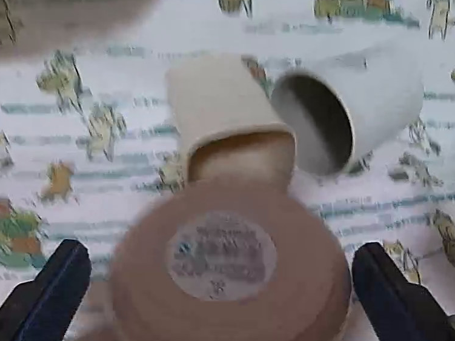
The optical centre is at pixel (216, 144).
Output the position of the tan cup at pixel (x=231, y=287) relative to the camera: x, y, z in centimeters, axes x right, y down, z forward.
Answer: (0.4, 4.3, 10.6)
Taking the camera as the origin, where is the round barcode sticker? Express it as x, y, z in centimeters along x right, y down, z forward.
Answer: (0.1, 3.6, 11.4)
